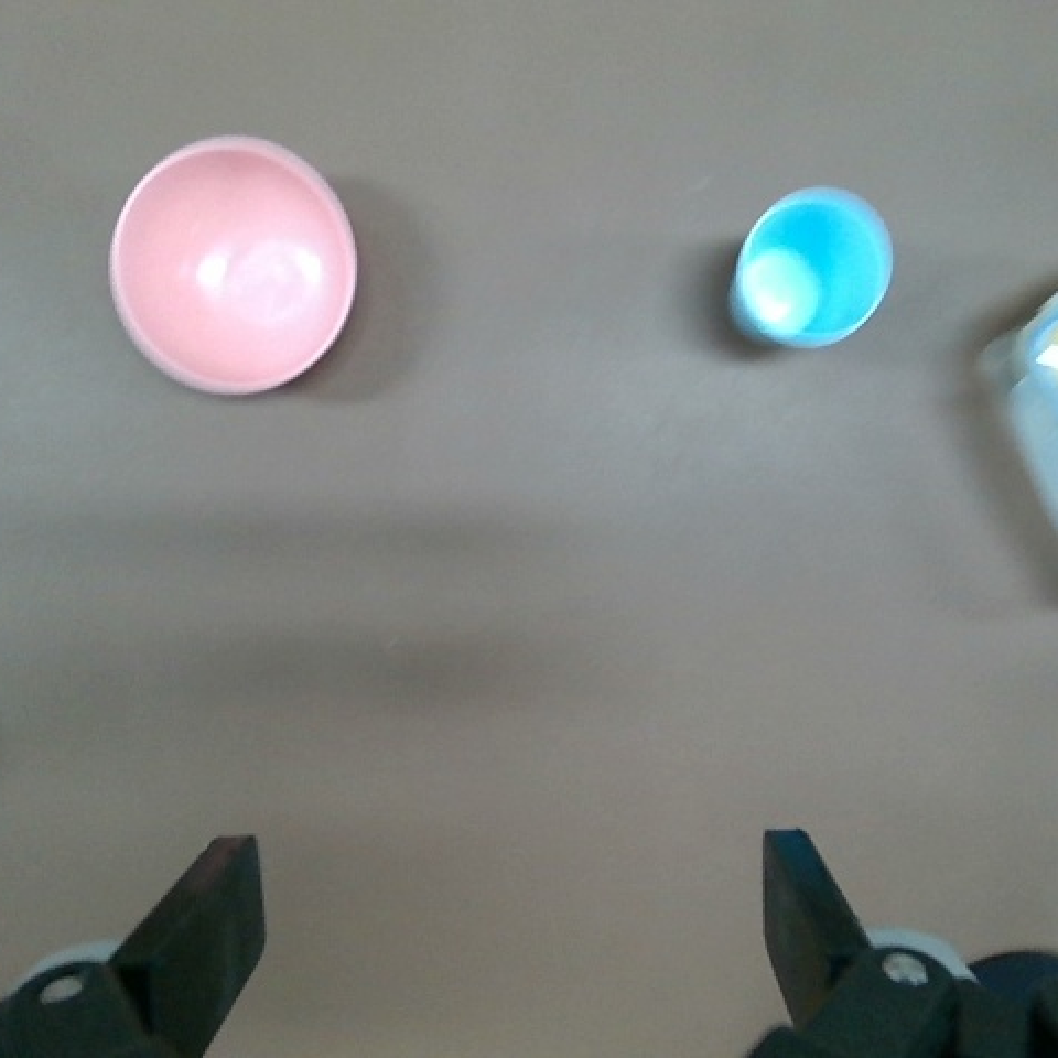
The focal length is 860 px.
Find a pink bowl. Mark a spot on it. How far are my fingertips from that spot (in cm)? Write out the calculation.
Where the fingertips would meet: at (515, 843), depth ≈ 16.4 cm
Pink bowl: at (230, 243), depth ≈ 49.6 cm
Forward = object depth − fingertip depth = 49.6 − 16.4 = 33.2 cm
Right of the fingertips ≈ -18.9 cm
Down from the fingertips ≈ -22.9 cm
Distance = √(forward² + right² + down²) = √(33.2² + (-18.9)² + (-22.9)²) = 44.5 cm
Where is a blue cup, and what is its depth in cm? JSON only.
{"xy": [818, 258], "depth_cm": 50.2}
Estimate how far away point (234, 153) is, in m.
0.460
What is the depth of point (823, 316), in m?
0.502
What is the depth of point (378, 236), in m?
0.514
